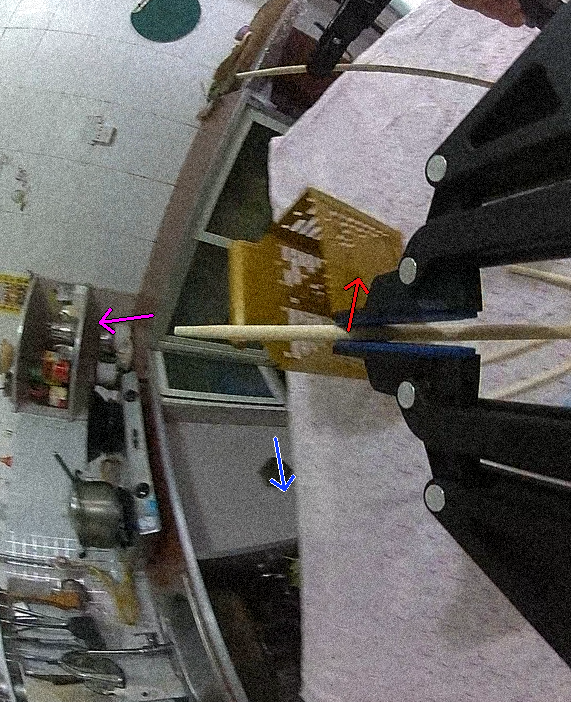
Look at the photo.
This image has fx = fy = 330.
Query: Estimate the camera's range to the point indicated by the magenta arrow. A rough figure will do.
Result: 172 cm
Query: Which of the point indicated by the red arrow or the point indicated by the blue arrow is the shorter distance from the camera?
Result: the point indicated by the red arrow
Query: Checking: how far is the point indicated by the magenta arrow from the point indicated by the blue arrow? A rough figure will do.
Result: 139 cm
